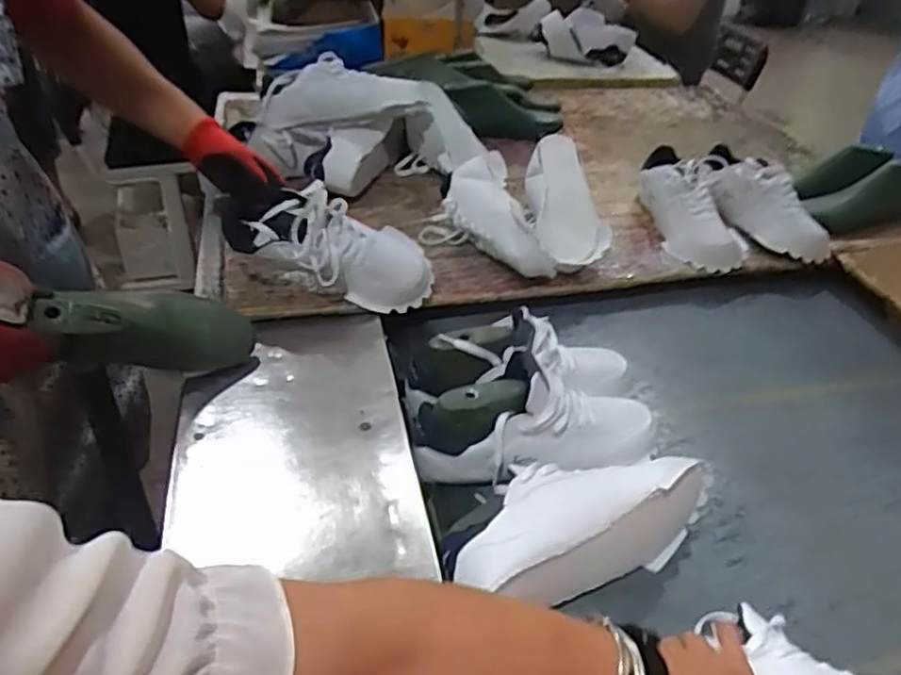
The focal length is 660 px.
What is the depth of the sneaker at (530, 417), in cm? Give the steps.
Edge pixels: (411, 442), (649, 408)
Actual span across the line of sight ≈ 26.0 cm
Apparent span = √((649 − 411)² + (442 − 408)²) = 240 px
Depth = focal length × actual span / apparent span = 660 × 26.0 / 240 = 71.5 cm
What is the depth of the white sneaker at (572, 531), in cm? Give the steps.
Edge pixels: (444, 538), (687, 524)
Actual span across the line of sight ≈ 23.4 cm
Apparent span = √((687 − 444)² + (538 − 524)²) = 243 px
Depth = focal length × actual span / apparent span = 660 × 23.4 / 243 = 63.6 cm
